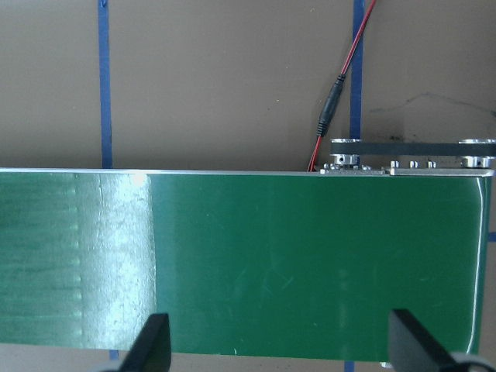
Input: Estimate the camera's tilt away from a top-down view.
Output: 7 deg
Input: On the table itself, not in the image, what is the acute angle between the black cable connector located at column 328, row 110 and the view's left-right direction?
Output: 70 deg
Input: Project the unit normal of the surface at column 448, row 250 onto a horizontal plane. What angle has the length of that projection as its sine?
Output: 1 deg
